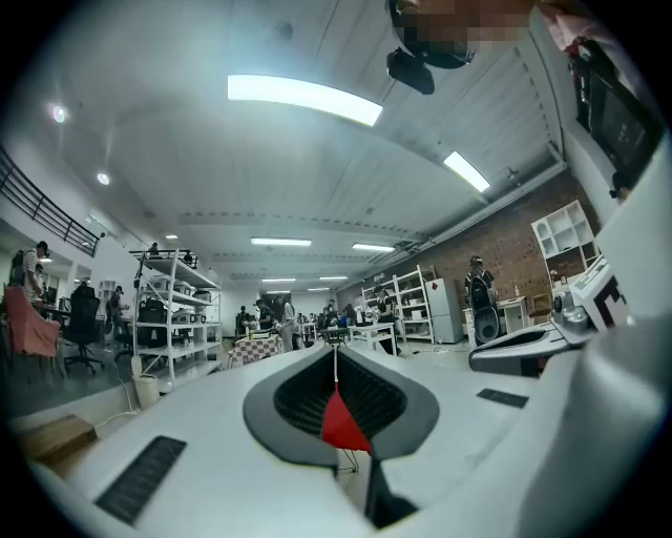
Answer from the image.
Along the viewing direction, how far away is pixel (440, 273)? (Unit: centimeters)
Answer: 378.7
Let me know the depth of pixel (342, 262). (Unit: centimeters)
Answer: 523.6
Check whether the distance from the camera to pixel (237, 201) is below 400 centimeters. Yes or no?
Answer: yes
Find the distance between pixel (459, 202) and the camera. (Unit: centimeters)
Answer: 277.7
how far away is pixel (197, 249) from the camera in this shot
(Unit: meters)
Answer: 3.079
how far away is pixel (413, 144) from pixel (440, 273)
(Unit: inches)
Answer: 133.4
